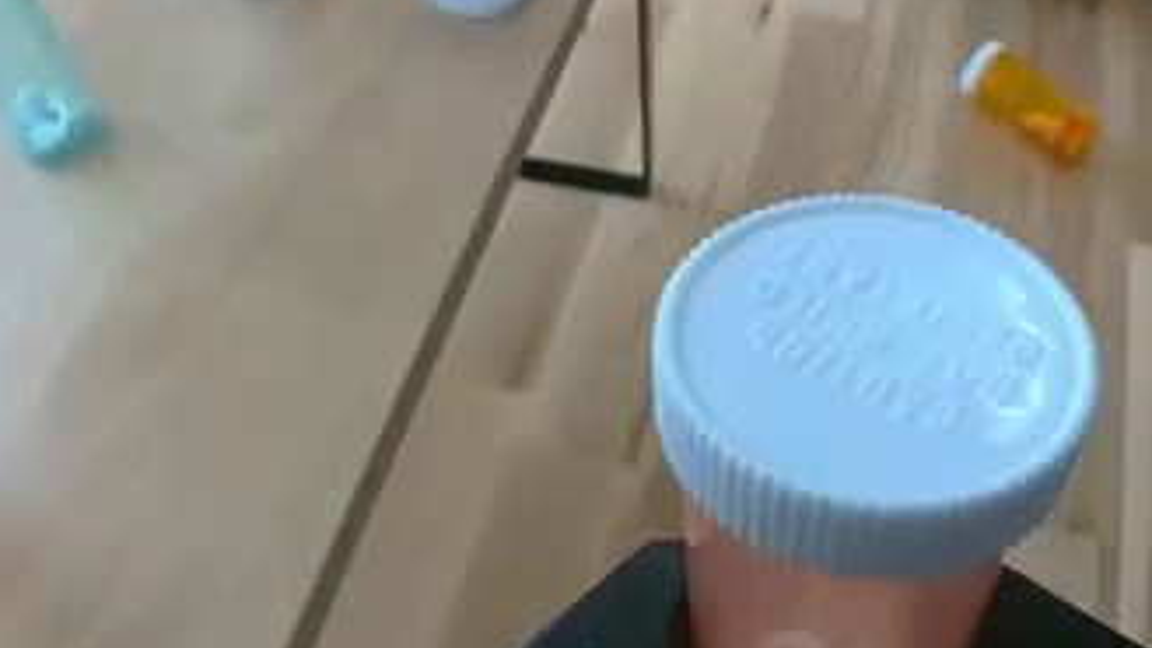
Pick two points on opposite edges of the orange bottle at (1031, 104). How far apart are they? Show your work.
True size ≈ 6.5 cm
Opposite edges: (971, 64), (1093, 146)
Size in the image = √((1093 − 971)² + (146 − 64)²) = 147 px
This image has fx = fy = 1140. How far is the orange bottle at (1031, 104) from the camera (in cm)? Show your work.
Depth = focal length × true size / size in the image = 1140 × 6.5 / 147 = 50.4 cm
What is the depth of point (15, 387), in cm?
25.9
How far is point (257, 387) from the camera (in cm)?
26.1
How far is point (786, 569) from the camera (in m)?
0.075
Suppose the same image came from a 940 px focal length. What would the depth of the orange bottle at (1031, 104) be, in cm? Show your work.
Depth = focal length × true size / size in the image = 940 × 6.5 / 147 = 41.6 cm
